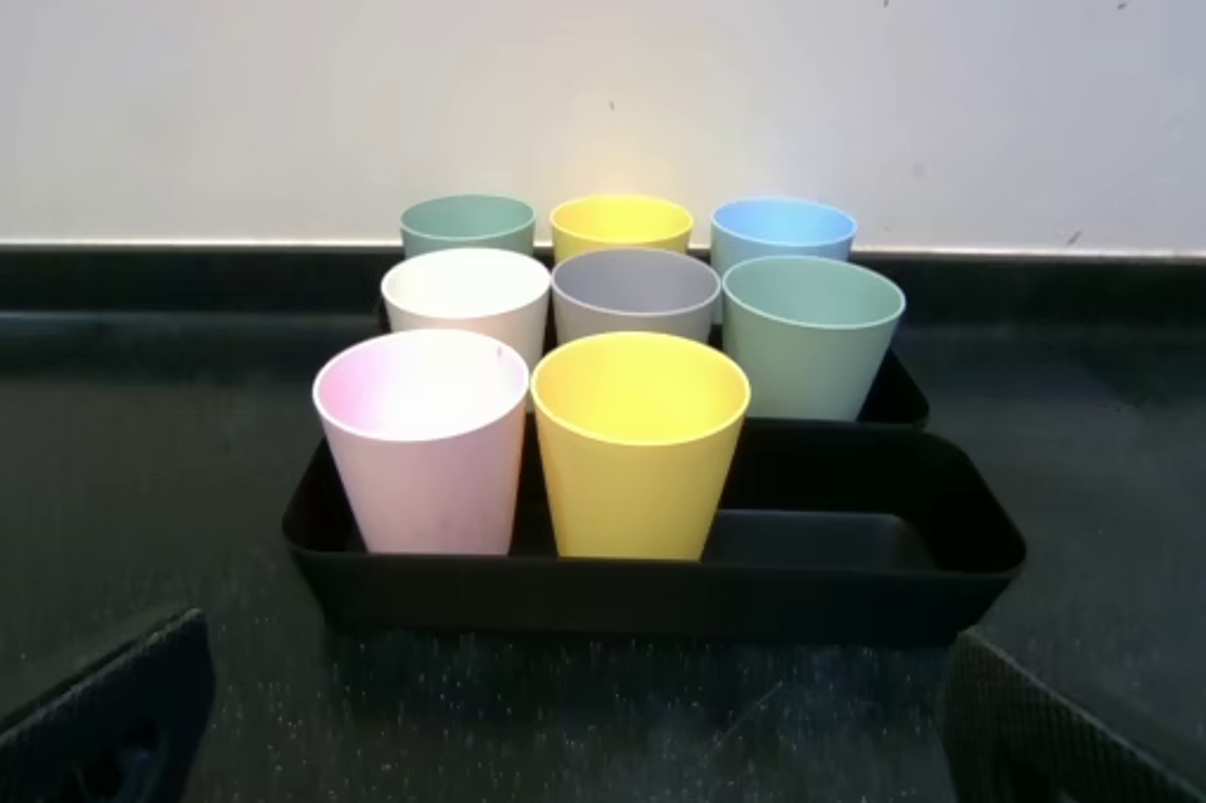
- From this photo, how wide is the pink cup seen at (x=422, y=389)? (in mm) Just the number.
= 64
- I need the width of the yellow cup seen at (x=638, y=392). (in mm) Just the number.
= 65
